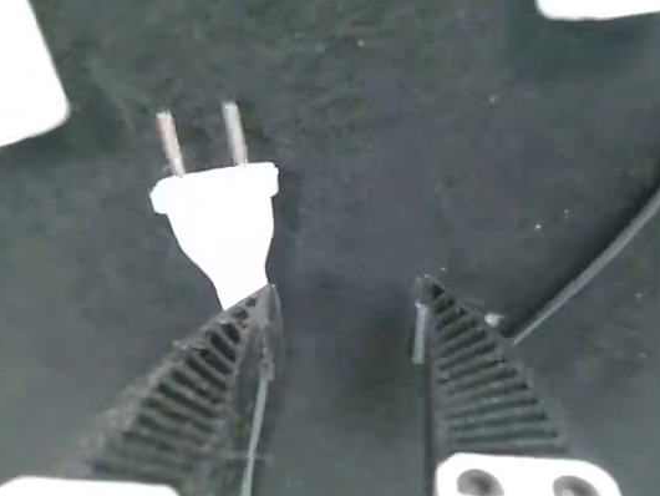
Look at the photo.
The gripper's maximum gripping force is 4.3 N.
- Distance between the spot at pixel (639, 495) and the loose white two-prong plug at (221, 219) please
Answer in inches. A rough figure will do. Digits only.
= 6
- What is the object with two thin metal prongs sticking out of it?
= An electrical plug
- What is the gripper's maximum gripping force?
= 4.3 N
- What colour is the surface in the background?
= The surface is dark grey, close to black.
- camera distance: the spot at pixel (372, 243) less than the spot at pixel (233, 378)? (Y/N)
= N
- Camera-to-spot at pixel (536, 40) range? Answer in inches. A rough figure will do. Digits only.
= 4
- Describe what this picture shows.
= A white two-prong plug lies on a dark surface by the left of two black ribbed gripper fingers, with parts of white objects at the top corners and a dark cable on the right.
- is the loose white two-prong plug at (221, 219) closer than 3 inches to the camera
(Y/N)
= N
